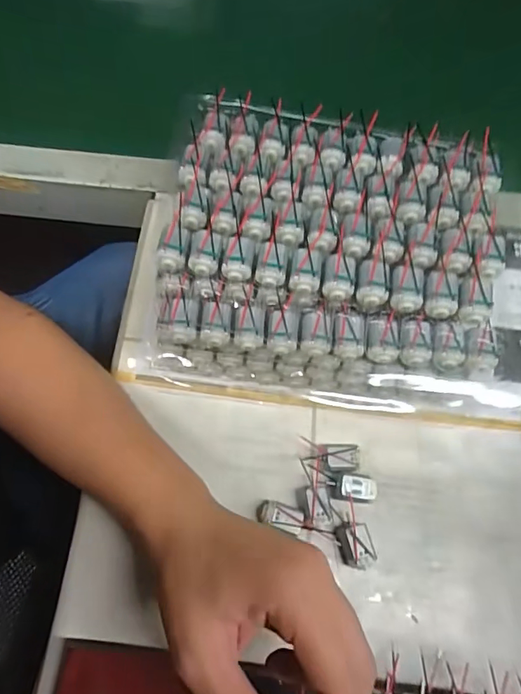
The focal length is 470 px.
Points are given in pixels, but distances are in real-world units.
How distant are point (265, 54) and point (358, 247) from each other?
0.648 metres

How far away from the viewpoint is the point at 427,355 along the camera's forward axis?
31.9cm

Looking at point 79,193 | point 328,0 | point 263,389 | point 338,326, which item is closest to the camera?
point 338,326

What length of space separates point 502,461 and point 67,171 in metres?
0.444

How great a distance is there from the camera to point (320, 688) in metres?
0.196

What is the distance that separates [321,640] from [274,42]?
0.852 meters

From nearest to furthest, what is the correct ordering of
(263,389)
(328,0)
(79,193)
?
(263,389)
(79,193)
(328,0)

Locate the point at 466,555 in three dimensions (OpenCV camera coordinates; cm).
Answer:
(14.0, 14.5, 33.9)

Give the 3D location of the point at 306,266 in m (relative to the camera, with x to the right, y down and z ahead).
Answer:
(0.028, -0.052, 0.306)

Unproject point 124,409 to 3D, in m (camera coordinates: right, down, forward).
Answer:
(-0.092, 0.042, 0.307)

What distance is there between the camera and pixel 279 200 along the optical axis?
329 mm

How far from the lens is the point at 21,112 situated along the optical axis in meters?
0.880

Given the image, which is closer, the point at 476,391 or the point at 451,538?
the point at 451,538

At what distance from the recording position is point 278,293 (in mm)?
313

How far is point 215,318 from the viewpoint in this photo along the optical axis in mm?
309

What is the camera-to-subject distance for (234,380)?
367mm

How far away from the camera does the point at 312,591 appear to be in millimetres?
214

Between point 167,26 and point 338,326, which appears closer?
point 338,326

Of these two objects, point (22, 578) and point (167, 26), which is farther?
point (167, 26)

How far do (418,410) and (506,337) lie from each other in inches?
4.12

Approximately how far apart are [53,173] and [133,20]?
19.28 inches

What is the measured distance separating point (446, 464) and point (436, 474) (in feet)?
0.037

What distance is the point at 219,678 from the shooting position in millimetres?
201
